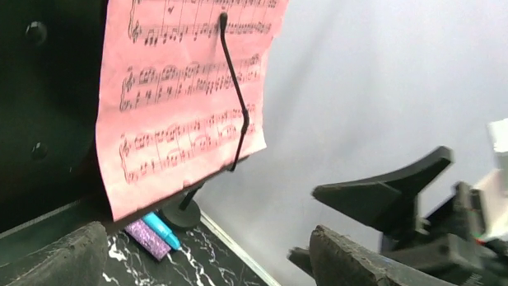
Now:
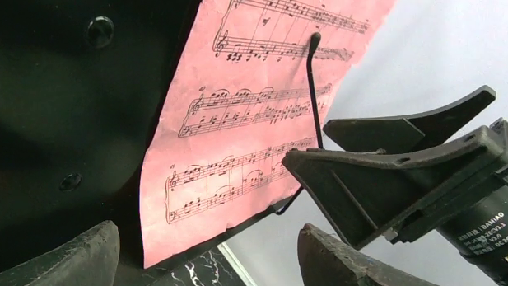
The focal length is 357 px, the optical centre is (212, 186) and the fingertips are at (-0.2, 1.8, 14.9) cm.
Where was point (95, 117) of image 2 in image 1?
[47, 99]
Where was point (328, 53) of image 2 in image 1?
[243, 28]
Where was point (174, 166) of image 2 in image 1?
[123, 135]
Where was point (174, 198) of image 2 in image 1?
[130, 162]
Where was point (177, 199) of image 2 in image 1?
[132, 162]
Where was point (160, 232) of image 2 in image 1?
[122, 189]
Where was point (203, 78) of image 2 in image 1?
[128, 61]
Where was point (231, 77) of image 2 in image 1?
[154, 58]
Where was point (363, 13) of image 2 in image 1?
out of view
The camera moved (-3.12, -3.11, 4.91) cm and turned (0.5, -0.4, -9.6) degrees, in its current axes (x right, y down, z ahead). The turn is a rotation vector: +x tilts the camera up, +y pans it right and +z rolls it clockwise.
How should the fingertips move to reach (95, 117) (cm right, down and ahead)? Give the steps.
Same point in image 1: (47, 99)
Lens distortion: small
With the camera's turn undone = (47, 99) rotated by (-0.5, 0.4, 9.6) degrees = (67, 77)
Shift in y = 77 - 117 = -40 px
Pixels from centre = 77 - 186 = -109 px
Depth = (focal length * move down - pixels from centre * move ahead) / shift = (357 * (-3.11) - (-109) * 4.91) / (-40) = (-1110.27 - (-535.19)) / (-40) = -575.08 / (-40) = 14.4 cm
Right of the camera = (x - centre x) * depth / focal length = (95 - 212) * 14.4 / 357 = -4.7 cm
Down from the camera = (y - centre y) * depth / focal length = (117 - 186) * 14.4 / 357 = -2.8 cm
From the fingertips = (right, down, depth) - fingertips = (-4.7, -2.8, 14.4) - (-0.2, 1.8, 14.9) = (-4.5, -4.6, -0.5) cm
Would the fingertips close on that exact spot? no
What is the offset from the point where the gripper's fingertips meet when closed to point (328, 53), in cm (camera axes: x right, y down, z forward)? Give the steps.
Same point in image 1: (243, 28)
Lens distortion: small
With the camera's turn undone = (243, 28) rotated by (-0.5, 0.4, 9.6) degrees = (271, 39)
Shift in x = 271 - 328 = -57 px
Pixels from centre = 271 - 212 = 59 px
Depth = (focal length * move right - pixels from centre * move ahead) / shift = (357 * (-3.12) - 59 * 4.91) / (-57) = (-1113.84 - 289.69) / (-57) = -1403.53 / (-57) = 24.6 cm
Right of the camera = (x - centre x) * depth / focal length = (328 - 212) * 24.6 / 357 = 8.0 cm
Down from the camera = (y - centre y) * depth / focal length = (53 - 186) * 24.6 / 357 = -9.2 cm
From the fingertips = (right, down, depth) - fingertips = (8.0, -9.2, 24.6) - (-0.2, 1.8, 14.9) = (8.2, -11.0, 9.7) cm
Would the fingertips close on that exact spot? no
